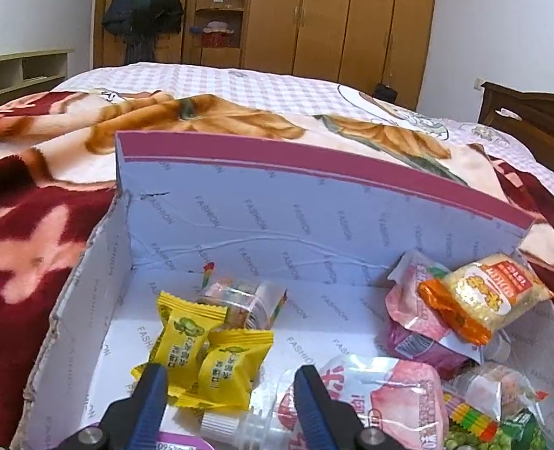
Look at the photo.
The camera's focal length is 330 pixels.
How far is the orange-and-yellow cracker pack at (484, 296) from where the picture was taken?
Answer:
about 0.153 m
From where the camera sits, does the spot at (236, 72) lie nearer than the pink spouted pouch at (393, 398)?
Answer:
no
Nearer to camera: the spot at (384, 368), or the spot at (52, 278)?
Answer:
the spot at (384, 368)
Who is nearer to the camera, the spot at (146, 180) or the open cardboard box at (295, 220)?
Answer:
the spot at (146, 180)
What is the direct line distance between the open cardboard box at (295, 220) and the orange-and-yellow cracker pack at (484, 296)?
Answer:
about 0.116 m
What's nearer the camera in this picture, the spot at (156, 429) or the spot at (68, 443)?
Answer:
the spot at (68, 443)
